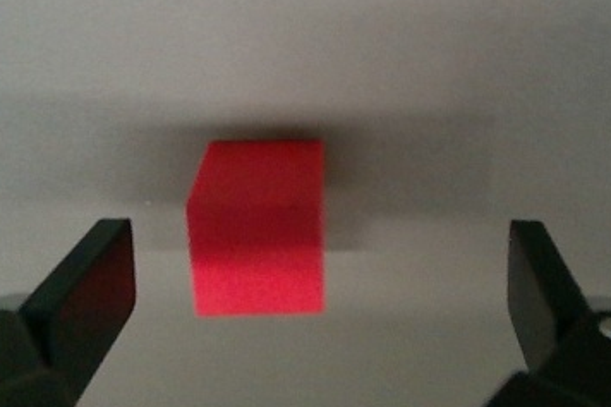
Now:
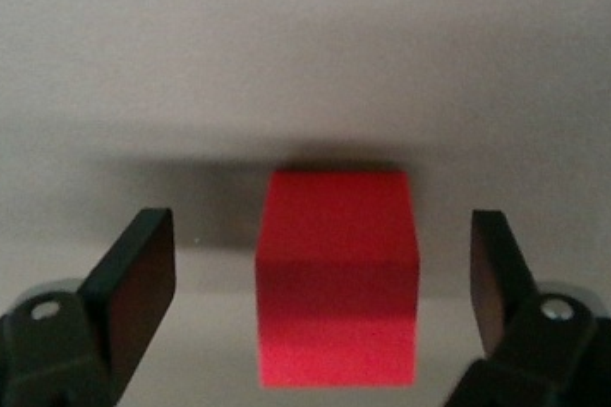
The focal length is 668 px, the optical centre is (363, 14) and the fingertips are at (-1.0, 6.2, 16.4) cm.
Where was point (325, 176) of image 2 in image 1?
[257, 146]
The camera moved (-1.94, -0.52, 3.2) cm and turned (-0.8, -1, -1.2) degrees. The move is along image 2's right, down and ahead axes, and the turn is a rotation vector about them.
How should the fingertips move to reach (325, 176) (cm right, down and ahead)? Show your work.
In image 1: (257, 146)
Lens distortion: small
Corrected for the turn = (257, 146) rotated by (0.8, 1, 1.2) degrees = (267, 134)
Disparity in x = 267 - 325 = -58 px
Pixels from centre = 267 - 363 = -96 px
Depth = (focal length * move right - pixels from centre * move ahead) / disparity = (668 * (-1.94) - (-96) * 3.2) / (-58) = (-1295.92 - (-307.2)) / (-58) = -988.72 / (-58) = 17.0 cm
Right of the camera = (x - centre x) * depth / focal length = (325 - 363) * 17.0 / 668 = -1.0 cm
Down from the camera = (y - centre y) * depth / focal length = (176 - 14) * 17.0 / 668 = 4.1 cm
From the fingertips = (right, down, depth) - fingertips = (-1.0, 4.1, 17.0) - (-1.0, 6.2, 16.4) = (0.0, -2.1, 0.6) cm
If I closed now, would that point be between the fingertips? no
